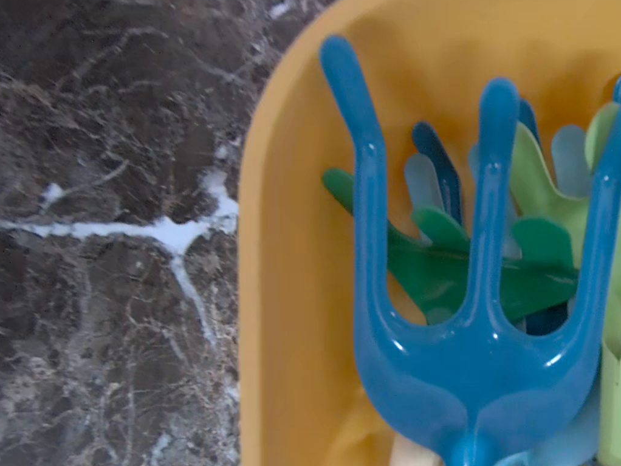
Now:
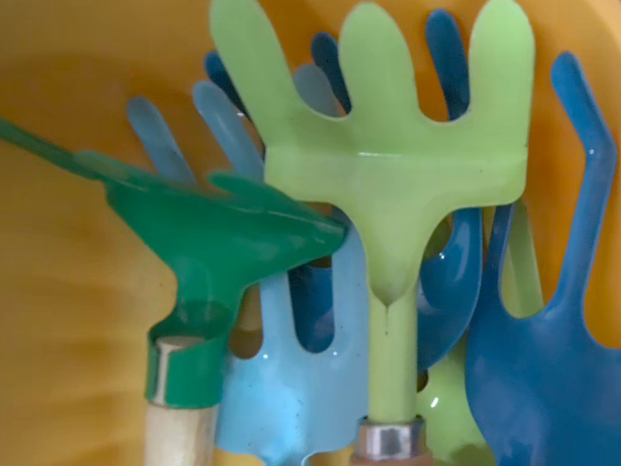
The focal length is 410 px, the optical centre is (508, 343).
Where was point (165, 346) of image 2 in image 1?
moved
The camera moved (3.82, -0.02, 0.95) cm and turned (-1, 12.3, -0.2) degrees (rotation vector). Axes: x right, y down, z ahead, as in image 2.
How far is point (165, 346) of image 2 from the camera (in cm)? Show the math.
Same point in image 1: it moved, so can't triangulate
Depth by eye: about 11.3 cm
